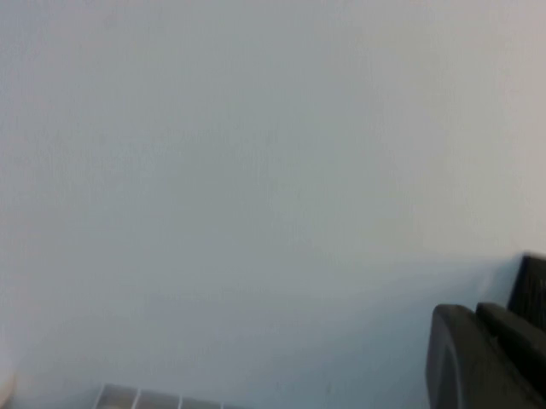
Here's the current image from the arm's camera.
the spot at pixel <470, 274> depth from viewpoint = 61.4 cm
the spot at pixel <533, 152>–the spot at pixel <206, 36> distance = 38.0 cm
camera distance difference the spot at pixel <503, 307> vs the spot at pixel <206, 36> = 11.1 cm
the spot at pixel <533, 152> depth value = 58.3 cm
